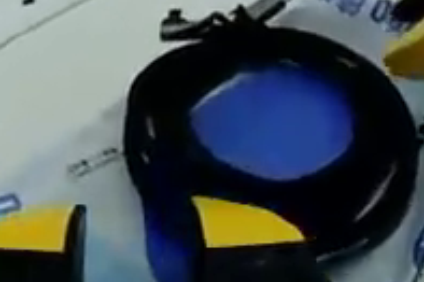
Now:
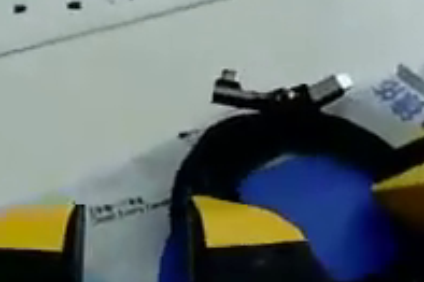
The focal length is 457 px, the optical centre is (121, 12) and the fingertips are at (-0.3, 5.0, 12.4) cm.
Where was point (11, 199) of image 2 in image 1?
out of view
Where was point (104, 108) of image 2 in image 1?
[68, 78]
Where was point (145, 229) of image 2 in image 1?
[121, 171]
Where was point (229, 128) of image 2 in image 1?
[173, 59]
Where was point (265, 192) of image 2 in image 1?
[221, 115]
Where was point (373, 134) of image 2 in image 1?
[321, 36]
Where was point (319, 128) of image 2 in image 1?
[266, 39]
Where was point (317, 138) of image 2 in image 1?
[267, 49]
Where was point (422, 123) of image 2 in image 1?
[371, 12]
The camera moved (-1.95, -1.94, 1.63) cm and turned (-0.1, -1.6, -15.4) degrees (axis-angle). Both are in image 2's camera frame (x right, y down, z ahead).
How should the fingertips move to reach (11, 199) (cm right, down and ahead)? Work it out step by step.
Same point in image 1: out of view, so can't triangulate
Estimated depth ≈ 16.7 cm
Right of the camera ≈ -4.4 cm
Down from the camera ≈ 7.4 cm
Offset = (right, down, depth) - fingertips = (-4.4, 7.4, 16.7) - (-0.3, 5.0, 12.4) = (-4.1, 2.4, 4.3) cm
Between the fingers? no
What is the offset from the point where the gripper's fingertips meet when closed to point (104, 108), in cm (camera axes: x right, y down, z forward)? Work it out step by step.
Same point in image 1: (68, 78)
Lens distortion: small
Without the rotation = (68, 78) rotated by (0.1, 1.6, 15.4) degrees = (65, 62)
Disparity in y = 62 - 108 = -46 px
Pixels from centre = 62 - 12 = 50 px
Depth = (focal length * move down - pixels from centre * move ahead) / disparity = (457 * (-1.94) - 50 * 1.63) / (-46) = (-886.58 - 81.5) / (-46) = -968.08 / (-46) = 21.0 cm
Right of the camera = (x - centre x) * depth / focal length = (104 - 121) * 21.0 / 457 = -0.8 cm
Down from the camera = (y - centre y) * depth / focal length = (108 - 12) * 21.0 / 457 = 4.4 cm
Offset = (right, down, depth) - fingertips = (-0.8, 4.4, 21.0) - (-0.3, 5.0, 12.4) = (-0.5, -0.6, 8.6) cm
Between the fingers? no
